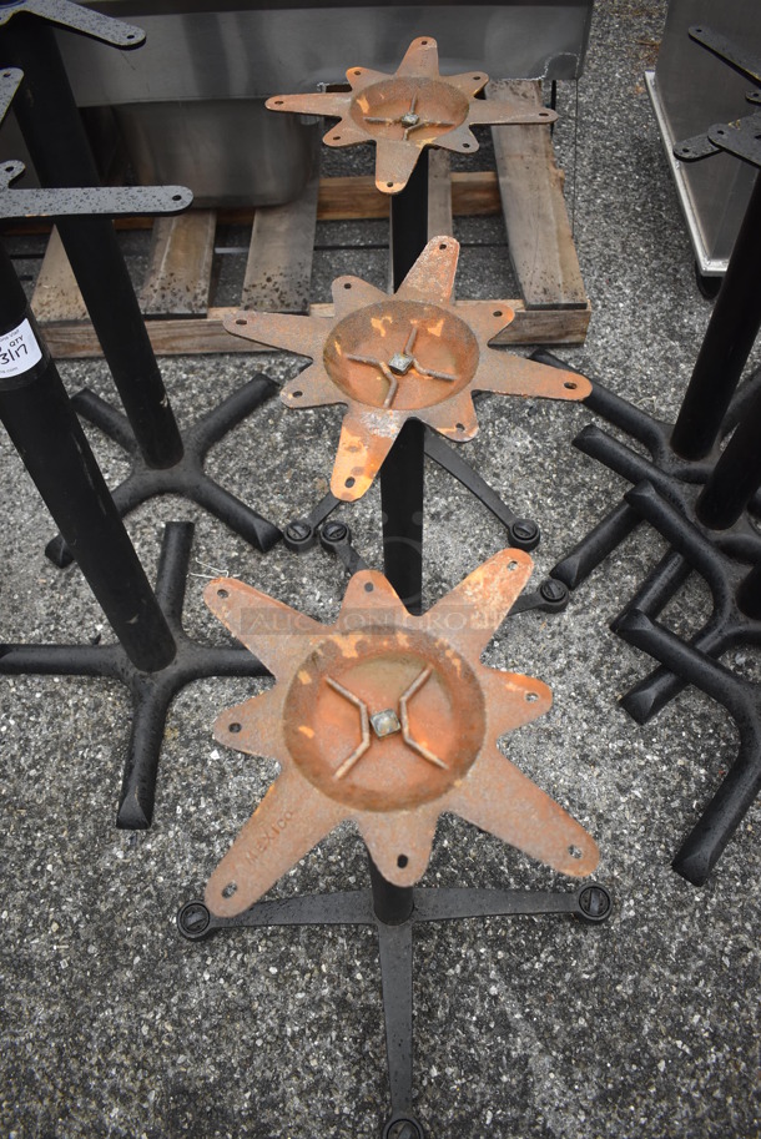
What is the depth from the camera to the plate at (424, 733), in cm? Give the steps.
Edges: (217, 867), (597, 867)
Real span across the view ≈ 30.1 cm
Span in the image = 597 - 217 = 380 px
Focal length ≈ 850 px
Depth = focal length * real span / span in the image = 850 * 30.1 / 380 = 67.3 cm
